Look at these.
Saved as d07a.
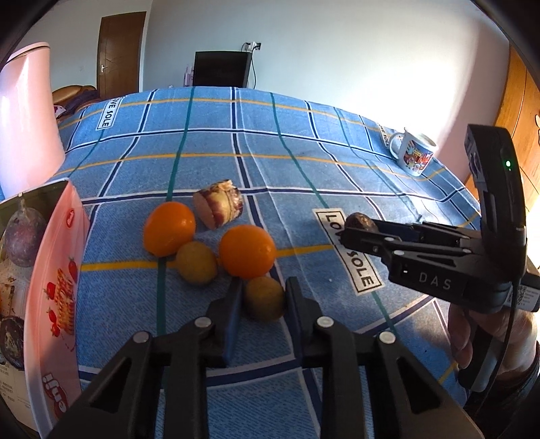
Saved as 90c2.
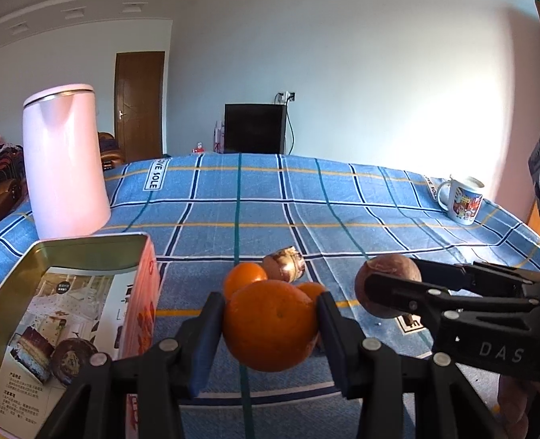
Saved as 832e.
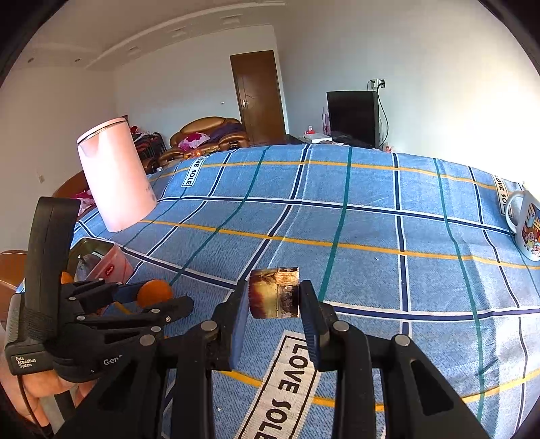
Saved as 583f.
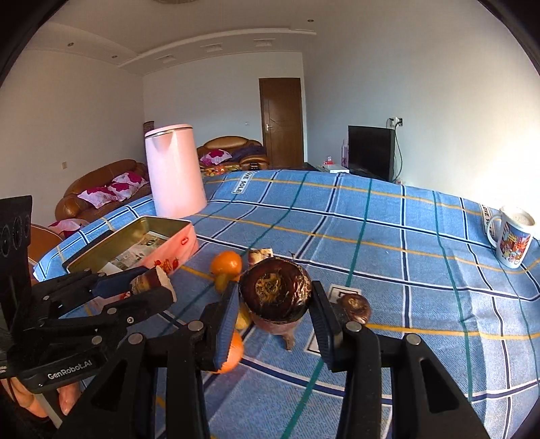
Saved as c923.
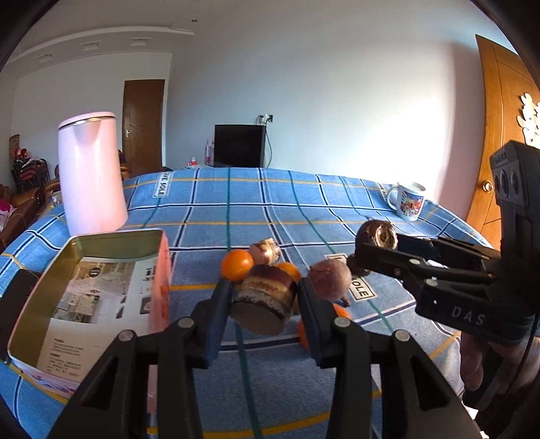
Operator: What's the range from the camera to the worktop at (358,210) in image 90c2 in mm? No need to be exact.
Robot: 413 millimetres
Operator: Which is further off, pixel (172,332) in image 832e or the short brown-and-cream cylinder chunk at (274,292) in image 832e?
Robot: pixel (172,332) in image 832e
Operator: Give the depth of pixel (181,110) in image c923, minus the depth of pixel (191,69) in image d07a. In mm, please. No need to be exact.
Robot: 1287 millimetres
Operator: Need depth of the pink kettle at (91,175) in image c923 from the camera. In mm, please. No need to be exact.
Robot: 240 millimetres
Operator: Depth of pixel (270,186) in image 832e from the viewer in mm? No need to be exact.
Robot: 328 millimetres
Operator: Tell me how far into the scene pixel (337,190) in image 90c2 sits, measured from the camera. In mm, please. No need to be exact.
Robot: 451 millimetres
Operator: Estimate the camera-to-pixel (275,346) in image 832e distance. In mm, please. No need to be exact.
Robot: 139 millimetres
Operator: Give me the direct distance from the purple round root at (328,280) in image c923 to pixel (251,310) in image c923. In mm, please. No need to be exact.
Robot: 114 millimetres
